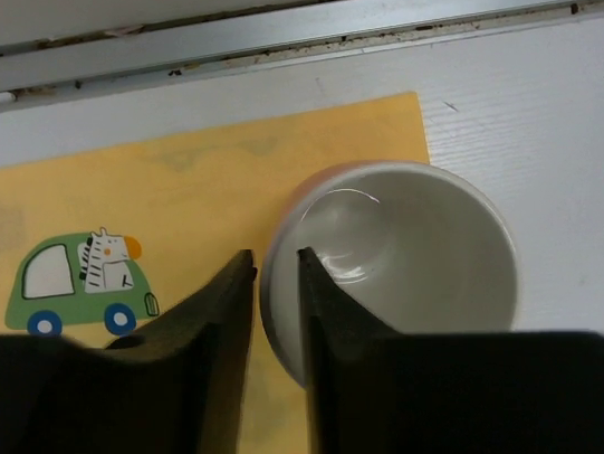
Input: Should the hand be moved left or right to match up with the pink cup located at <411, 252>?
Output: right
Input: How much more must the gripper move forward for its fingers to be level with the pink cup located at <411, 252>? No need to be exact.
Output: 29 millimeters
